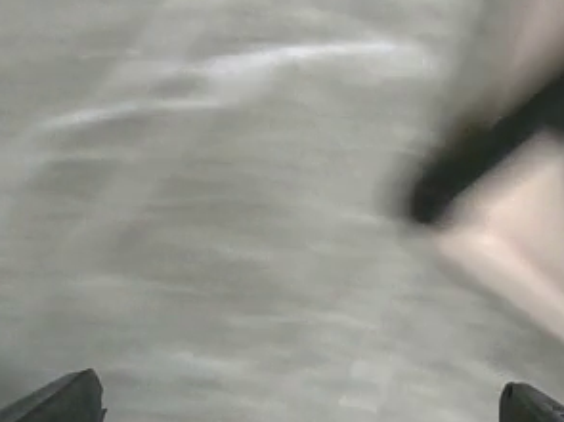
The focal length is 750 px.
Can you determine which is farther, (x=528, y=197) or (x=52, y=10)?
(x=528, y=197)

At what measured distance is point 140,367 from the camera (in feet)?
0.81

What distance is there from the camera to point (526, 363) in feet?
1.30

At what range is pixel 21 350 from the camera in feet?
0.72

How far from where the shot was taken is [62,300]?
22.8 centimetres

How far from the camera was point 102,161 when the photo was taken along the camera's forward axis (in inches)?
9.21

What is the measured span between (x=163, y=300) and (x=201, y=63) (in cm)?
7.9

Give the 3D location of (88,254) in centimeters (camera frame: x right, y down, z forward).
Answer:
(-5.9, 1.4, 23.3)

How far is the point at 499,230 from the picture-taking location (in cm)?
32.2

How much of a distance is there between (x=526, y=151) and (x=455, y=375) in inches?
4.97

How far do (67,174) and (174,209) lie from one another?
0.04 m

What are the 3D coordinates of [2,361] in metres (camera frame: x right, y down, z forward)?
(-0.081, 0.044, 0.217)

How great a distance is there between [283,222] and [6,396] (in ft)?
0.37

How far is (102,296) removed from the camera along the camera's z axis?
23.6cm

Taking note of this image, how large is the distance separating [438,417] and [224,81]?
19.3 cm

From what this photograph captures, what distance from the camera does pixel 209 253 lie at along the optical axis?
260 mm

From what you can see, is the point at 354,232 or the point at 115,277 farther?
the point at 354,232

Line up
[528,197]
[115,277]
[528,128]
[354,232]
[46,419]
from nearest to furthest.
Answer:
[46,419] → [115,277] → [528,128] → [354,232] → [528,197]

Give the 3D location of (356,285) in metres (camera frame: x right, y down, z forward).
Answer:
(0.031, 0.031, 0.307)

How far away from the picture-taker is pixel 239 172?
0.874ft

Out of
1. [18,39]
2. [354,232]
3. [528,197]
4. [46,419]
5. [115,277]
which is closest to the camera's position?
[46,419]

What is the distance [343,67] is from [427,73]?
49 mm

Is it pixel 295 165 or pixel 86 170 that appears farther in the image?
pixel 295 165
